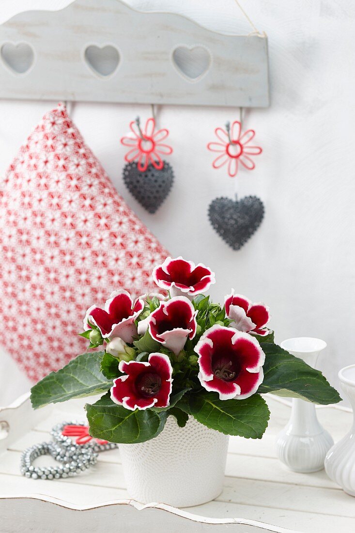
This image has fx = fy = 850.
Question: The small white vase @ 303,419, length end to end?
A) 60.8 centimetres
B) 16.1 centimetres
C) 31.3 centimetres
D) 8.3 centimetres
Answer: B

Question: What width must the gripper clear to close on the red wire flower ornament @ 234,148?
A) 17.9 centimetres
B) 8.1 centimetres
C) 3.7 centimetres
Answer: B

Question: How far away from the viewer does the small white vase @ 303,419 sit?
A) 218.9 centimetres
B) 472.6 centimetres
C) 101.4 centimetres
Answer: C

